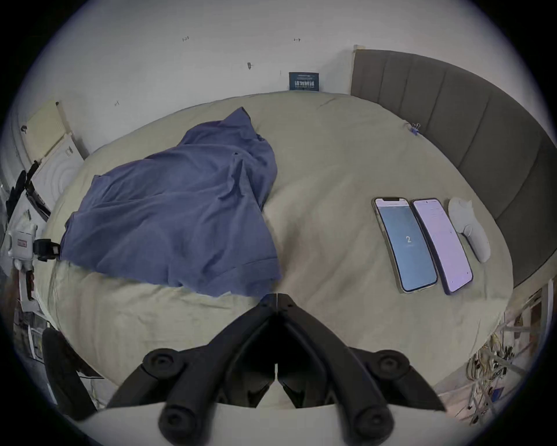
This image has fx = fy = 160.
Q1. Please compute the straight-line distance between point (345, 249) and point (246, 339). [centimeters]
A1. 15.5

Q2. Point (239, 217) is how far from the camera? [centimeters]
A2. 20.9

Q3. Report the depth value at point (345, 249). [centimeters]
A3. 18.3

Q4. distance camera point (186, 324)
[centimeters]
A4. 14.0

